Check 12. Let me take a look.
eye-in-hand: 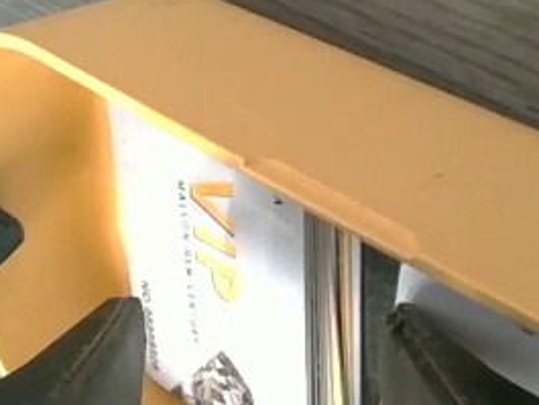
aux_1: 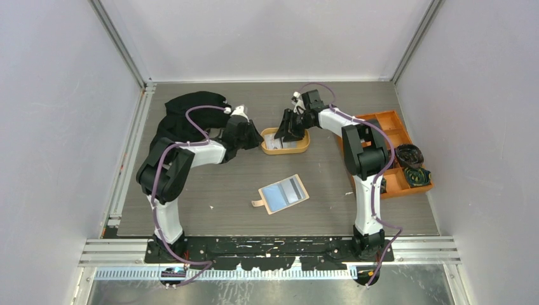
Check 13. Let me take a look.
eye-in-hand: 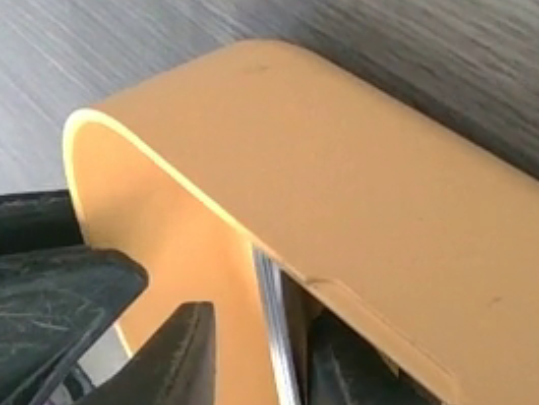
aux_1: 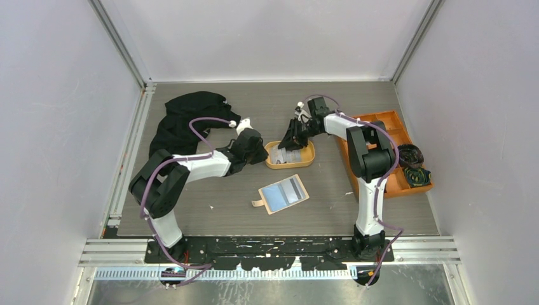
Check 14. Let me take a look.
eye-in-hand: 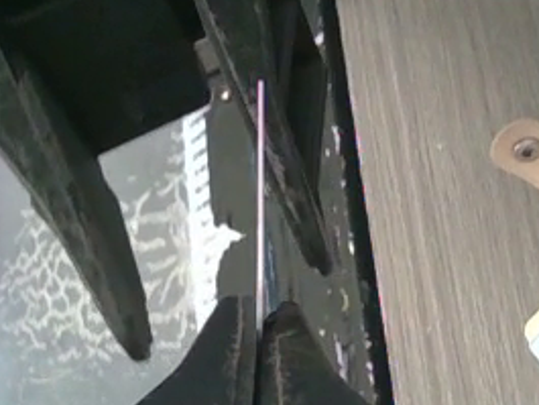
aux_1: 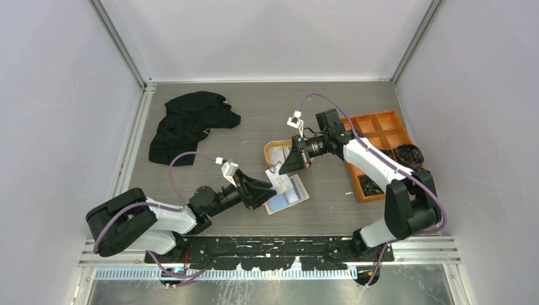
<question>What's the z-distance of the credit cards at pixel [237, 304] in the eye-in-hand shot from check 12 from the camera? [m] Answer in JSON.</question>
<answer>{"result_m": 0.166}</answer>
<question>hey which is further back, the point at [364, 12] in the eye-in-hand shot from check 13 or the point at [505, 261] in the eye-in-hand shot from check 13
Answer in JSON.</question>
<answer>{"result": "point at [364, 12] in the eye-in-hand shot from check 13"}</answer>
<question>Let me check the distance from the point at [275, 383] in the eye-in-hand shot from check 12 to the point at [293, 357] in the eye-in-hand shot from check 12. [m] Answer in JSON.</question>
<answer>{"result_m": 0.011}</answer>
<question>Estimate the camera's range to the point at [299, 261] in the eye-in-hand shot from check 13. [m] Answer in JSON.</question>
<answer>{"result_m": 0.114}</answer>
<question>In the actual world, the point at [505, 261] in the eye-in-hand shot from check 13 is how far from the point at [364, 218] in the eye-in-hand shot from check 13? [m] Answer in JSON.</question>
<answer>{"result_m": 0.020}</answer>
